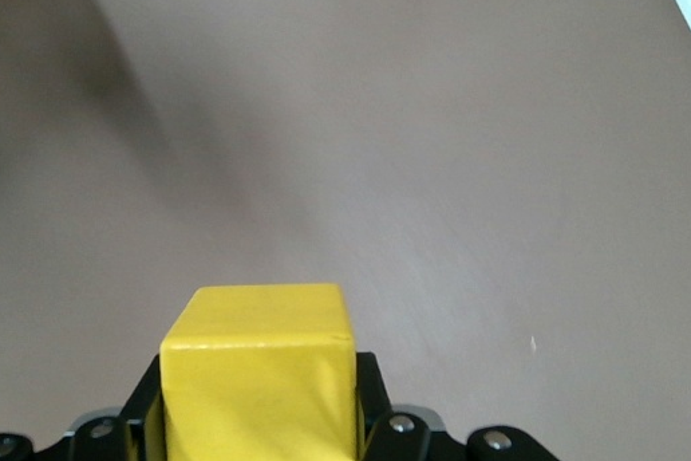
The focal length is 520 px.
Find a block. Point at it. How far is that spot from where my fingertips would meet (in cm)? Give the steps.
Where the fingertips would meet: at (265, 377), depth ≈ 16.4 cm
Block: at (259, 359), depth ≈ 13.4 cm
Ahead = object depth - fingertip depth = 13.4 - 16.4 = -3.0 cm
Right of the fingertips ≈ 0.0 cm
Down from the fingertips ≈ -1.5 cm
Distance = √(ahead² + right² + down²) = √((-3.0)² + 0.0² + (-1.5)²) = 3.4 cm
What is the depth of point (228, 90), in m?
0.375
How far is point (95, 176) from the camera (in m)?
0.378
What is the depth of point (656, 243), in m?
0.376
